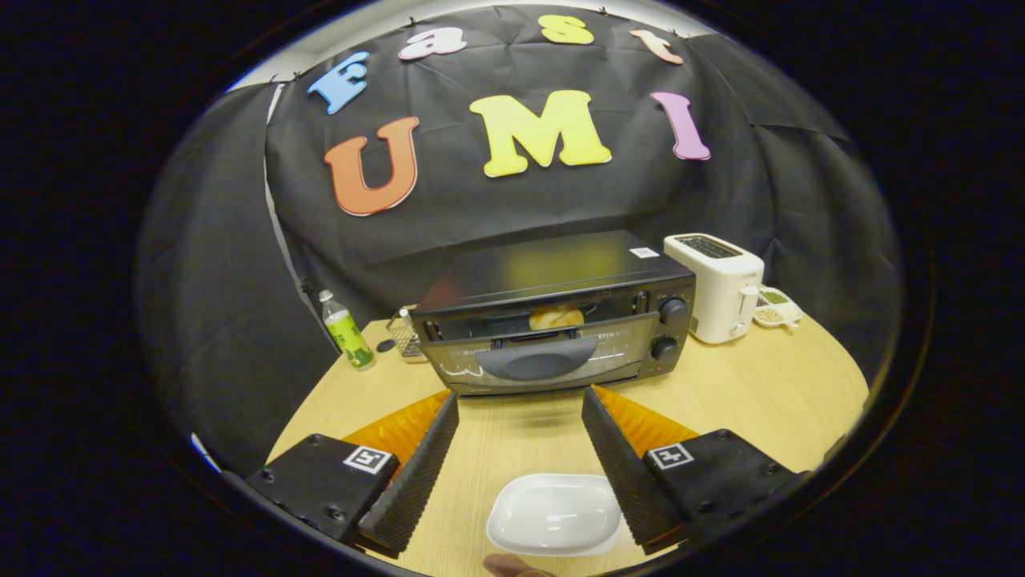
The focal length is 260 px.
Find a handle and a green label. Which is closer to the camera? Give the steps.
Handle: at (539, 361), depth ≈ 22.6 cm
Green label: at (343, 329), depth ≈ 42.6 cm
Comparison: 22.6 < 42.6
Answer: handle
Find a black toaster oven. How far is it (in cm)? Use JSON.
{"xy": [592, 279], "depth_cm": 26.3}
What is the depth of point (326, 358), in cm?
70.5
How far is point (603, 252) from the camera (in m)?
0.330
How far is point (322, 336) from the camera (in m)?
0.703
